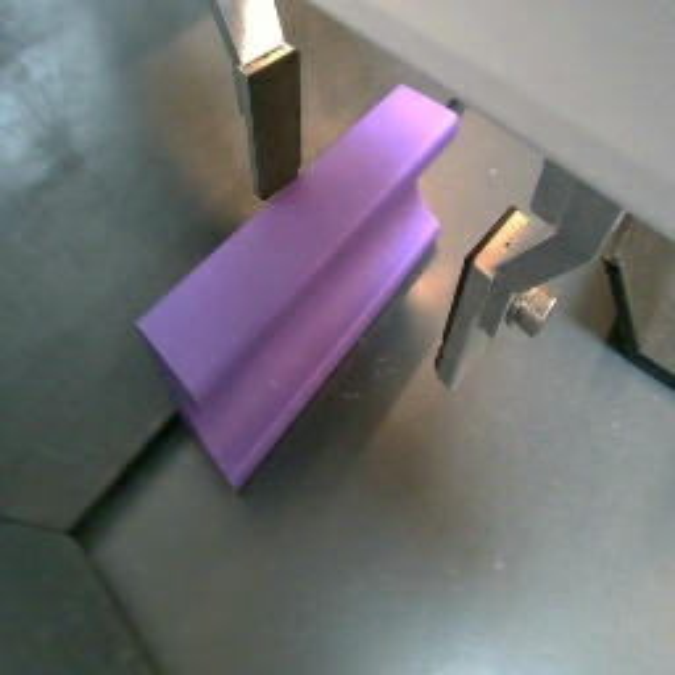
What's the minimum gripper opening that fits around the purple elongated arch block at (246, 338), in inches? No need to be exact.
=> 3in.
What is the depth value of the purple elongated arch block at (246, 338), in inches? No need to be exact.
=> 5in.
